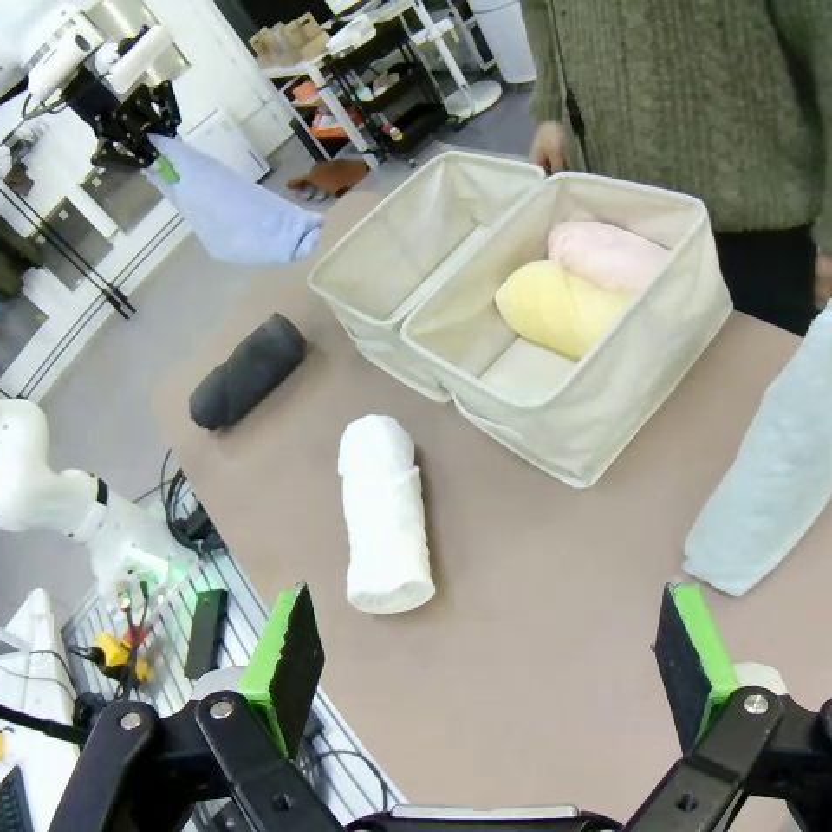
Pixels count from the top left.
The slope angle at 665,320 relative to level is 87 degrees.
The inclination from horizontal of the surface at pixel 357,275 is 88 degrees.
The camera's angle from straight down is 46 degrees.
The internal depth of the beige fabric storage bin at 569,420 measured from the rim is 5.3 inches.
